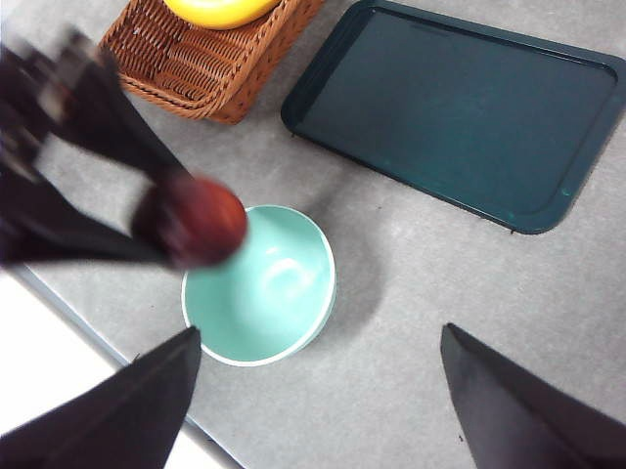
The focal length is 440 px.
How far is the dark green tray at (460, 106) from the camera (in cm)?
40.0
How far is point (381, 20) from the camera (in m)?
0.44
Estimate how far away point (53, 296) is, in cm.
44.7
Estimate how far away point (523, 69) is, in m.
0.37
